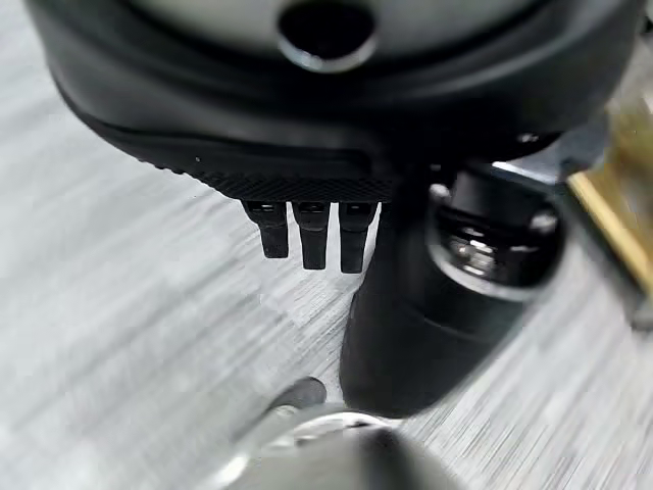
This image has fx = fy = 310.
[request] point (458,218) further from lens than point (389,356)
True or false?
[reply] false
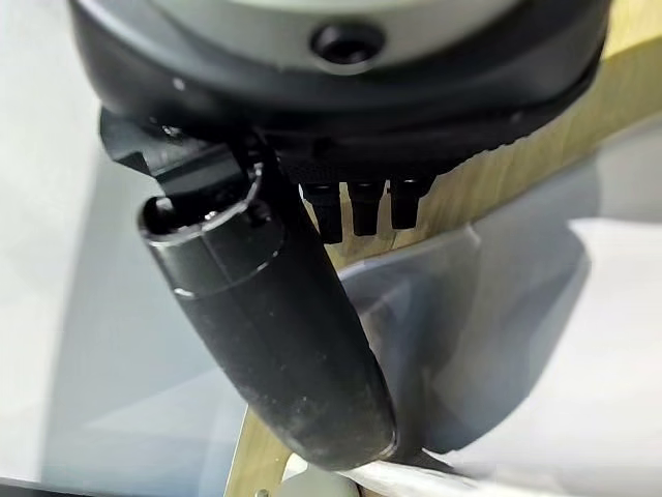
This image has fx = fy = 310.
[request] point (246,183) further from lens than point (469,291)
True or false?
[reply] false
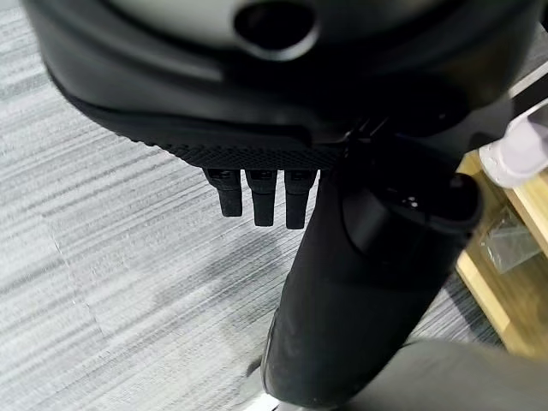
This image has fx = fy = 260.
[request] point (52,290) further from lens than point (468,390)
True or false?
[reply] true
